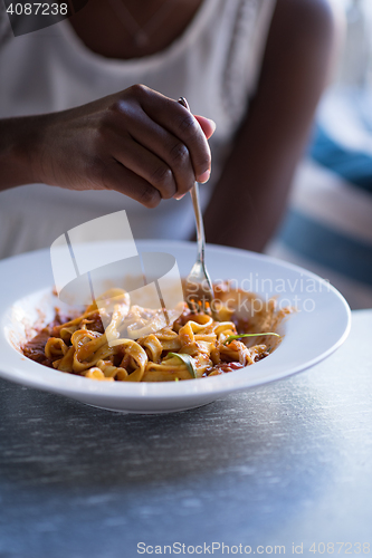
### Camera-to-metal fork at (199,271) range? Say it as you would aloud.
Five hundred thirty-three millimetres.

